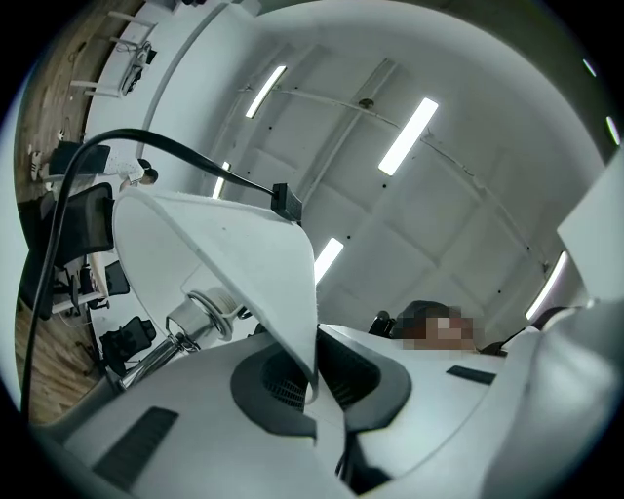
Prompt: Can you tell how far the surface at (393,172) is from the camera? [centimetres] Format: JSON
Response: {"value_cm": 141}

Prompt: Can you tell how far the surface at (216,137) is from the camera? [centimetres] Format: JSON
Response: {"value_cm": 277}

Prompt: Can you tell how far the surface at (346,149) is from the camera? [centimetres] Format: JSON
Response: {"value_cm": 227}

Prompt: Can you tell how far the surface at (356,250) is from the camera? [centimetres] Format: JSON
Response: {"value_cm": 264}

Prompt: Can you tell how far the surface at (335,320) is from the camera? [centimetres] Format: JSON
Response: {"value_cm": 310}

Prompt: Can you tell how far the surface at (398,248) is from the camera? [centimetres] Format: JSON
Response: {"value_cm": 240}

